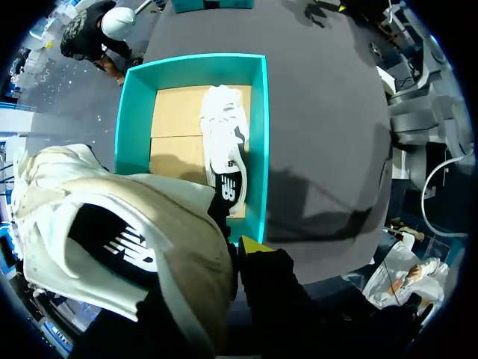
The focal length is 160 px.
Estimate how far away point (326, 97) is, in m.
0.38
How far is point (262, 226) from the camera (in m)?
0.27
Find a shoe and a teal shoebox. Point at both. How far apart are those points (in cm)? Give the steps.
Shoe: at (225, 127), depth ~ 30.1 cm
Teal shoebox: at (202, 69), depth ~ 28.4 cm
Gap in the image plane ~ 15.2 cm
Depth gap = 30.1 - 28.4 = 1.7 cm
Total distance = sqrt(gap in the image plane**2 + depth gap**2) = sqrt(15.2**2 + 1.7**2) = 15.3 cm
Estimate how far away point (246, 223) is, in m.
0.38
